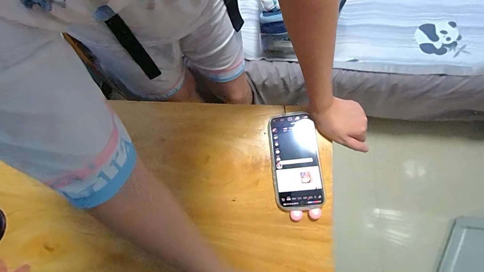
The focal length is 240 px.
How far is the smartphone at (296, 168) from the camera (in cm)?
41.2
